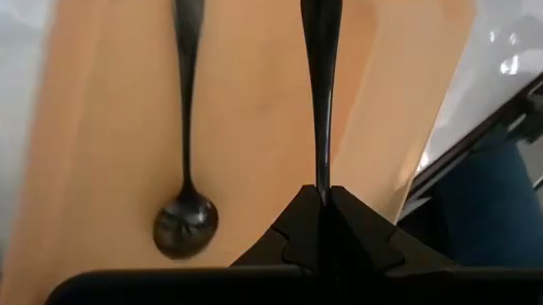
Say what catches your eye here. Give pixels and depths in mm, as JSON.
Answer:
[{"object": "orange tray", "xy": [104, 109], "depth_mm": 160}, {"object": "dark spoon", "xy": [319, 77], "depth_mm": 94}]

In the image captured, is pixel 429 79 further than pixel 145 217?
Yes

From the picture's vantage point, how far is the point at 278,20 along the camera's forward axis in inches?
7.15

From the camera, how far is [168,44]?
163 millimetres

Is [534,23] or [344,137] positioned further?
[534,23]

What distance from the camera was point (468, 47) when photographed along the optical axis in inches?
10.06

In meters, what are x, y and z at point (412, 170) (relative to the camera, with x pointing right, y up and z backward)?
(0.119, -0.015, -0.273)

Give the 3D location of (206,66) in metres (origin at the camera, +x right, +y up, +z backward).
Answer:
(-0.033, 0.044, -0.173)

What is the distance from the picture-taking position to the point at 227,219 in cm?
20.7

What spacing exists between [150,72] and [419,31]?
7.29 inches

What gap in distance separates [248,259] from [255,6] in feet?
0.482

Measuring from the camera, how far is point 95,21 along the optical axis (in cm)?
14.6

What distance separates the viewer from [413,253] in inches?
2.45

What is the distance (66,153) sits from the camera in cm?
16.0

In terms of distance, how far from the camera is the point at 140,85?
0.163 m

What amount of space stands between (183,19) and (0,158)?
10.2 centimetres

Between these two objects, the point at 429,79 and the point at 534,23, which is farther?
the point at 534,23

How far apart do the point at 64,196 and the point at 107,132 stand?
0.037 metres
